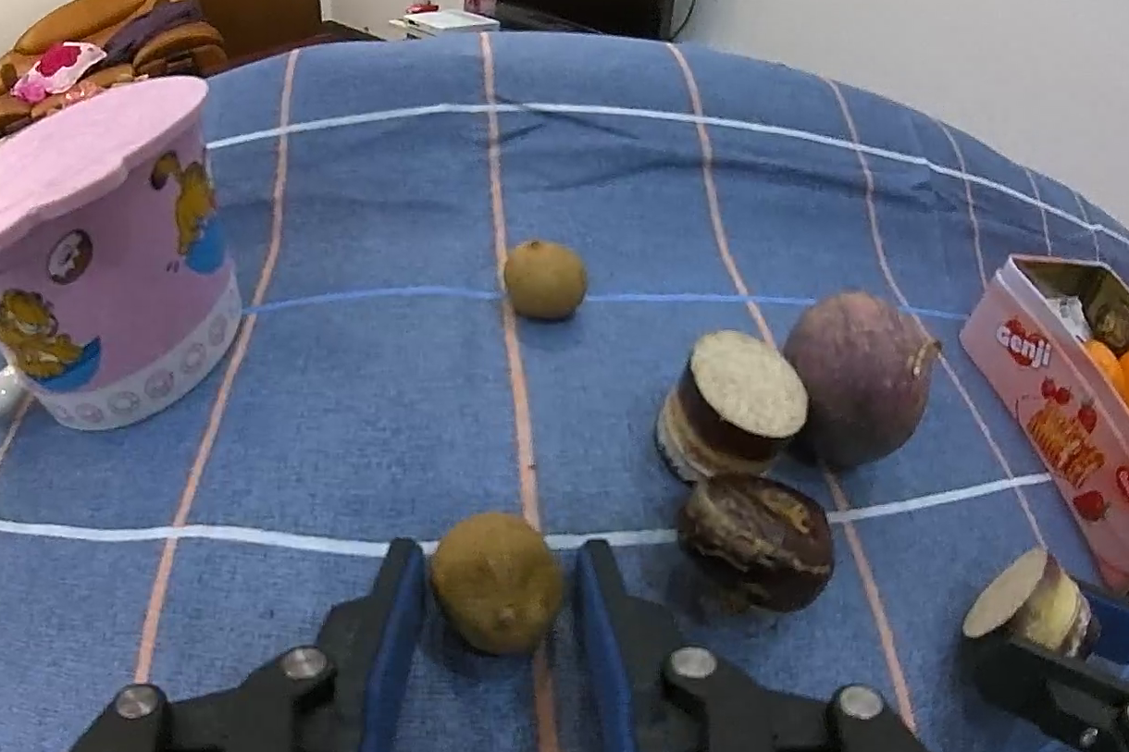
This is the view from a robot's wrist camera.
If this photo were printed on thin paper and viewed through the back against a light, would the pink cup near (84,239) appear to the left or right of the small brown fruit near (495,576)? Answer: right
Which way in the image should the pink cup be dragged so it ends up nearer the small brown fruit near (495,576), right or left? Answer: right
